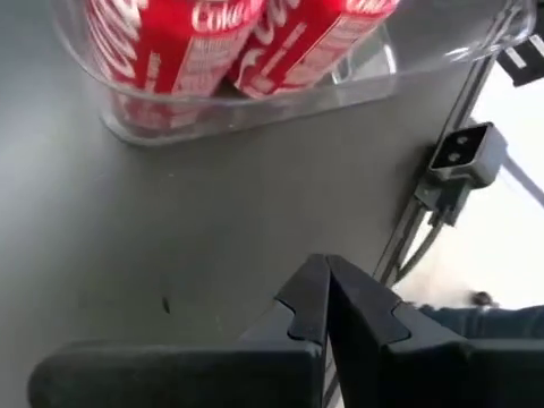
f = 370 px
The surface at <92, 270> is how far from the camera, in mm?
214

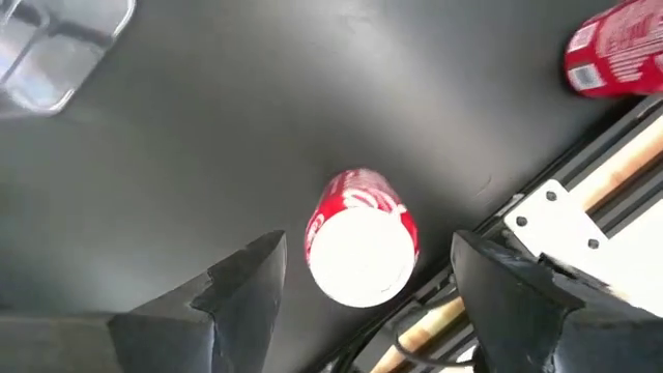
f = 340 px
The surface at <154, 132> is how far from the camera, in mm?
289

